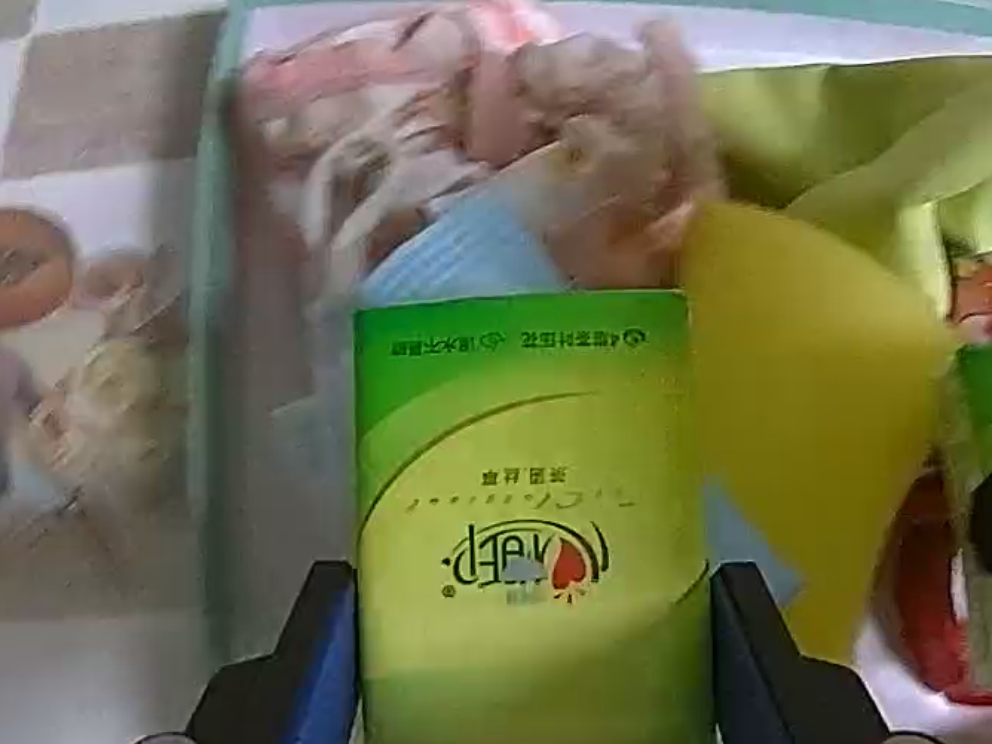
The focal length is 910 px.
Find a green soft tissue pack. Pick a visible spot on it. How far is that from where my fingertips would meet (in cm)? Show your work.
Where the fingertips would meet: at (524, 590), depth ≈ 13.1 cm
Green soft tissue pack: at (530, 538), depth ≈ 11.3 cm
Ahead = object depth - fingertip depth = 11.3 - 13.1 = -1.8 cm
Right of the fingertips ≈ 0.1 cm
Down from the fingertips ≈ -1.2 cm
Straight-line distance = √(ahead² + right² + down²) = √((-1.8)² + 0.1² + (-1.2)²) = 2.2 cm
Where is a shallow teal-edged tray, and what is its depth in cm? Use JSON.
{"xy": [220, 223], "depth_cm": 19.8}
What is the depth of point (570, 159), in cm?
17.5
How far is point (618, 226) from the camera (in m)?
0.179
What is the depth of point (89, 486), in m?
0.188
